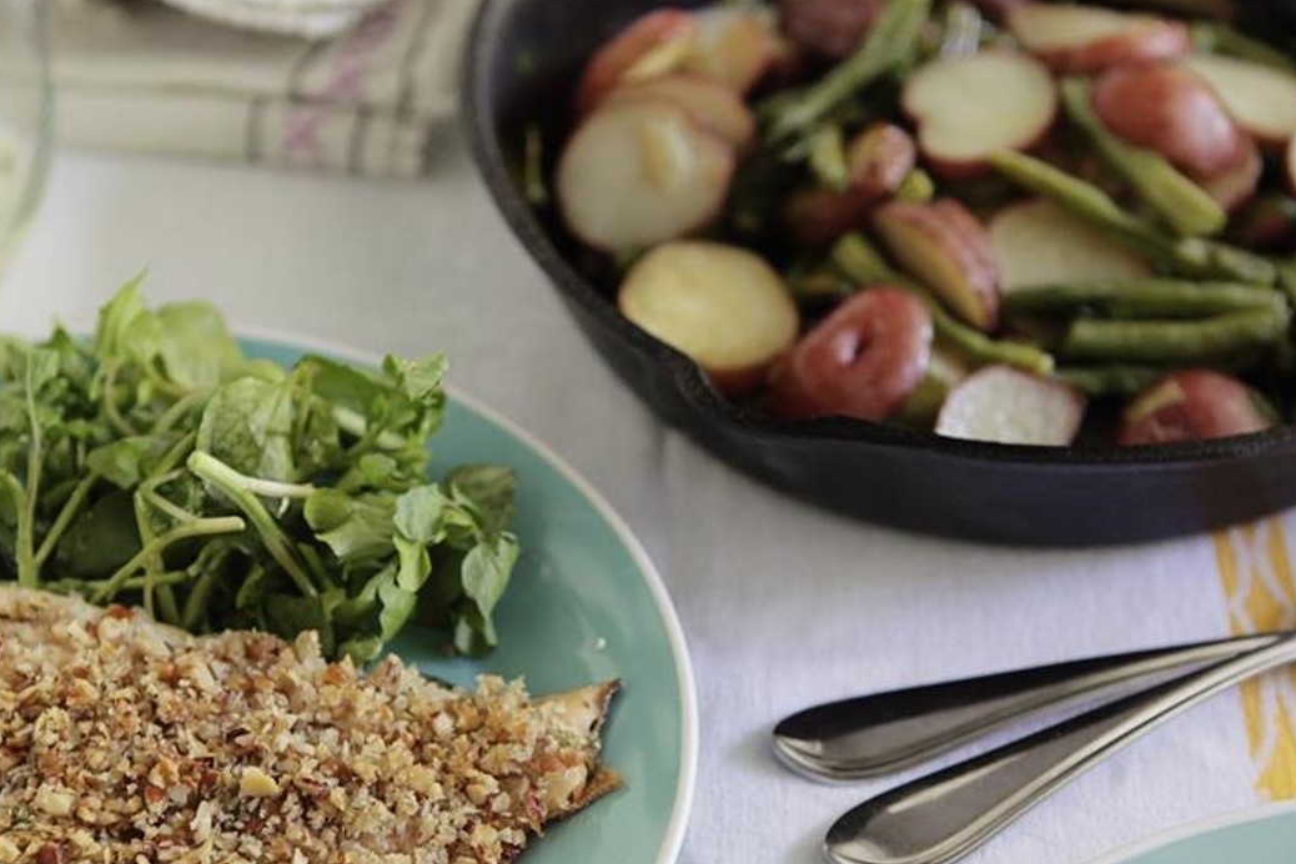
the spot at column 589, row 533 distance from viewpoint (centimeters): 66.1
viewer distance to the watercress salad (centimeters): 64.9
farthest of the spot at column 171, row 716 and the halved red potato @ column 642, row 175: halved red potato @ column 642, row 175
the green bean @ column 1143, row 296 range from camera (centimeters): 70.5
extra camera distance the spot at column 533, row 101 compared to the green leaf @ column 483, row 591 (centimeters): 13.1
